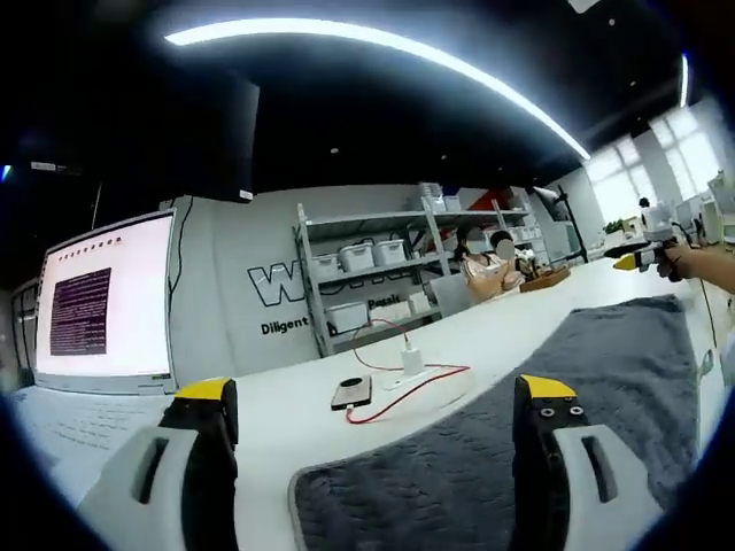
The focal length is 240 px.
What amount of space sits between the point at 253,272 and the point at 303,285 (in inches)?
23.54

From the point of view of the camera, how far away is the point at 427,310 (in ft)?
7.87

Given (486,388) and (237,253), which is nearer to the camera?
(486,388)

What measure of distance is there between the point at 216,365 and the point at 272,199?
2.04 meters

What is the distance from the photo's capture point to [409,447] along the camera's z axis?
22.7cm

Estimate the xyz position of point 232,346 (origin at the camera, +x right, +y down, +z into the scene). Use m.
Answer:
(-1.477, 0.763, 2.193)

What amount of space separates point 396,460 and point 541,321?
0.56 metres

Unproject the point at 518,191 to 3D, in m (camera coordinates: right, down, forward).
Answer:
(3.291, -1.863, 4.492)

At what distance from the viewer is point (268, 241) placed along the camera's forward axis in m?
2.61

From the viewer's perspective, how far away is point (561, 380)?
0.23 meters

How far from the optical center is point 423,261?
8.588 ft

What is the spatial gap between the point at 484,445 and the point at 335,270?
2.26m

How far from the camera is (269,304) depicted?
2.47 metres

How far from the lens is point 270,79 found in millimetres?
1342

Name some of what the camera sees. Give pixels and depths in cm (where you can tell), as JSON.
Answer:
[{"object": "white charger", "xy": [410, 365], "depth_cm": 51.4}, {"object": "white table", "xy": [287, 408], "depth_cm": 44.8}, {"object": "grey towel", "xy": [482, 448], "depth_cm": 18.1}, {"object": "open laptop", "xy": [103, 312]}, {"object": "red cable", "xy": [397, 401]}, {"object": "phone", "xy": [353, 393], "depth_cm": 45.9}]

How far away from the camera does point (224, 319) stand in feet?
7.27

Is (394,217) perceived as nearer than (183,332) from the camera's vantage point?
No

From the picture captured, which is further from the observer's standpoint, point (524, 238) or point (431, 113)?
point (524, 238)
